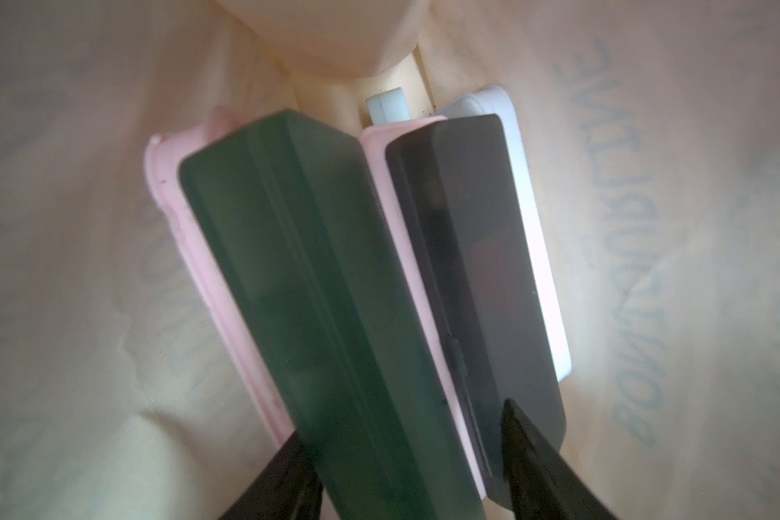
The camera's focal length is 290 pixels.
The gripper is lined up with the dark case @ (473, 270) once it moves 2.3 cm to the right and 3.4 cm up.
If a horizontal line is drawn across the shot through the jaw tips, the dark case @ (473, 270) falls above it.
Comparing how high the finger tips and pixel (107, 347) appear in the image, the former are lower.
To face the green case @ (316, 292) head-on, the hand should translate 2.1 cm to the left and 5.3 cm up.
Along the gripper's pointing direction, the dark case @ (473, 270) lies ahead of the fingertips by 3.4 cm.
